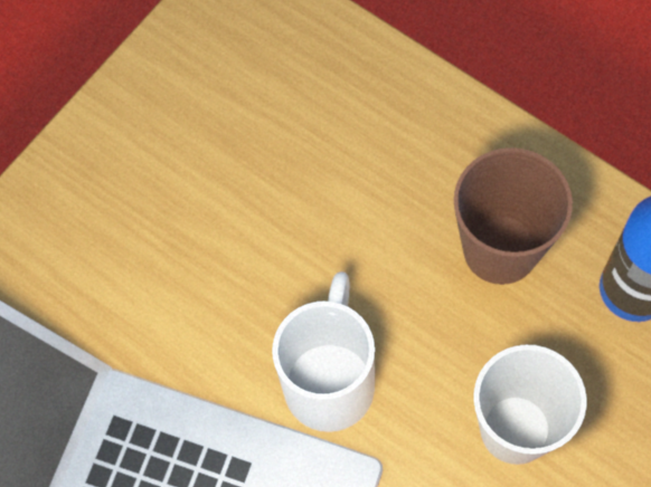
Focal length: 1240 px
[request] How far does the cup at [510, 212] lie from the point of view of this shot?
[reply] About 96.7 centimetres
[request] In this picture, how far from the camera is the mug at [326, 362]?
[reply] About 93.7 centimetres
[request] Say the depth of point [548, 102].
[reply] About 172.4 centimetres
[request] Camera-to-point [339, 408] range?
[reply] About 86.0 centimetres
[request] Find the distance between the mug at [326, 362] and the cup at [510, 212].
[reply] About 18.6 centimetres
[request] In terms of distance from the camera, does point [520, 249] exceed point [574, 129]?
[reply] No
